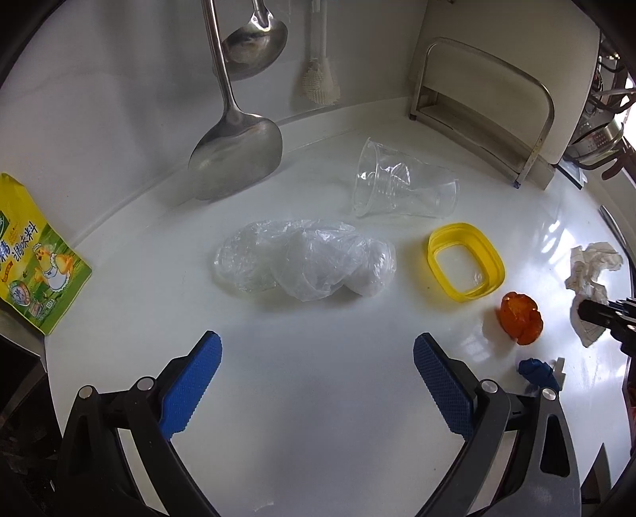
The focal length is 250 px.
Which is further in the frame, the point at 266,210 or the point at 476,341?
the point at 266,210

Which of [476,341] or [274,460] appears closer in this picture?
[274,460]

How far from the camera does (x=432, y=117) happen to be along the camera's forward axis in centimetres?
31.6

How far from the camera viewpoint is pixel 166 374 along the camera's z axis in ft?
0.231

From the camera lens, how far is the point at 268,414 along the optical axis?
13.7 centimetres

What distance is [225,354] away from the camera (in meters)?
0.159

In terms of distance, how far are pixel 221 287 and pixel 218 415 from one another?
10.1 cm

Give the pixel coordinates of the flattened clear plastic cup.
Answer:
(400, 187)

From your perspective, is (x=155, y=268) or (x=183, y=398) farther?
(x=155, y=268)

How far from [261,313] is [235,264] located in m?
0.051

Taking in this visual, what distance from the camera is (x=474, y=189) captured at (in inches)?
9.87

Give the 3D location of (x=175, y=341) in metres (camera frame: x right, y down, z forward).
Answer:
(-0.112, 0.060, 0.162)

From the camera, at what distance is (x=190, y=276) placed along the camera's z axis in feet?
0.632

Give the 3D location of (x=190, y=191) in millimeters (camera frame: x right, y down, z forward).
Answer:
(-143, -83, 239)

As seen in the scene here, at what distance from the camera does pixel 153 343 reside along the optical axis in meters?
0.160

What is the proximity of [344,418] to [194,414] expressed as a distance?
0.105 meters

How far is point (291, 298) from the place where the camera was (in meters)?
0.182

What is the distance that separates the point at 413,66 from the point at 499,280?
348mm
